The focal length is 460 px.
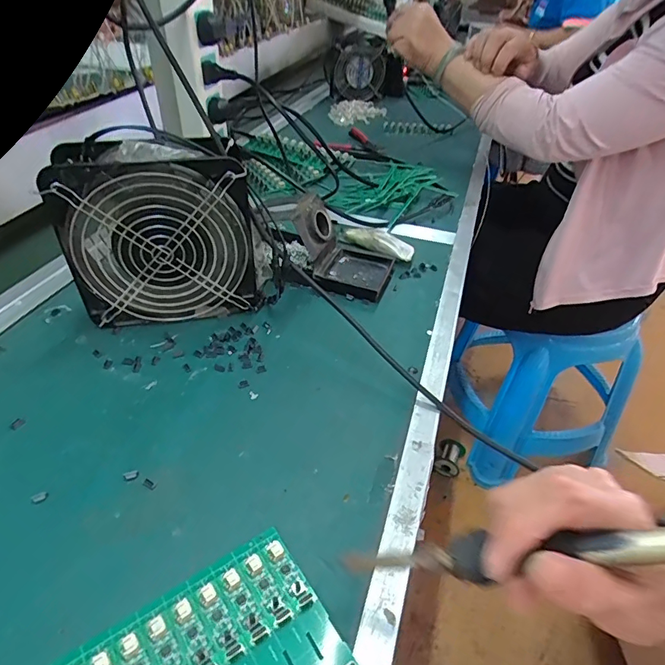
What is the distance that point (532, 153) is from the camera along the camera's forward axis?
711mm

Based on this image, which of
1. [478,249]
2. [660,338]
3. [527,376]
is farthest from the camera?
[660,338]

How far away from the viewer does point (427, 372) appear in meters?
0.393

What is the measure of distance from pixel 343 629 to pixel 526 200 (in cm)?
87.1

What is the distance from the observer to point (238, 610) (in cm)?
25.1

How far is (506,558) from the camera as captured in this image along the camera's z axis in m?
0.192

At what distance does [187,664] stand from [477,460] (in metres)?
1.024

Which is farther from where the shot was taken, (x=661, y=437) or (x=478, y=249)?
(x=661, y=437)

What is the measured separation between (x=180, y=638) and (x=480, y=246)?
0.853m

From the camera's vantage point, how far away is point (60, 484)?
306 millimetres

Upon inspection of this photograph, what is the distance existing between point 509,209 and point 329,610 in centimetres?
85.8

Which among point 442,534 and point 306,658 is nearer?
point 306,658

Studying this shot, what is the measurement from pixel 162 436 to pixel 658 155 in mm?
779

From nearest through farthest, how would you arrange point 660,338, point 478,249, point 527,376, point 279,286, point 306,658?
point 306,658 → point 279,286 → point 478,249 → point 527,376 → point 660,338

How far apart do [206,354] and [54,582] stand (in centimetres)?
19.3

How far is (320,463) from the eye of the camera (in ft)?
1.069

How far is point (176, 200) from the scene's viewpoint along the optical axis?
364 mm

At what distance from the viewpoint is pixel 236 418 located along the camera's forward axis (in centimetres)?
35.2

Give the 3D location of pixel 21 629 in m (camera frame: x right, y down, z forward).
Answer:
(-0.167, 0.159, 0.248)

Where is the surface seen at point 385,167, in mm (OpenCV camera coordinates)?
(84, -264, 738)

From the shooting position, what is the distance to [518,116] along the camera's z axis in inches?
26.65

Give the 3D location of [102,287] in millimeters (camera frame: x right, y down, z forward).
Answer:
(-198, -39, 398)

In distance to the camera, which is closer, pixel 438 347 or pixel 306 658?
pixel 306 658
